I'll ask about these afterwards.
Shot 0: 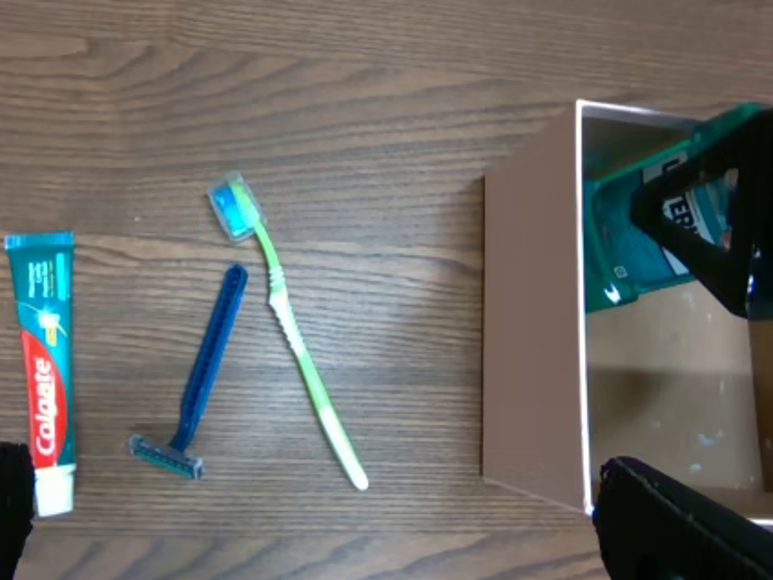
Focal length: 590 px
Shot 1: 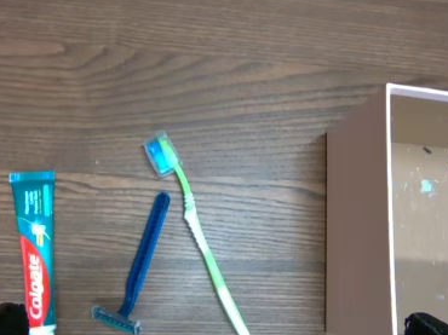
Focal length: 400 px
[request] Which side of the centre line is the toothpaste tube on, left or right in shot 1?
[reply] Left.
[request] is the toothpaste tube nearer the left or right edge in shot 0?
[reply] Left.
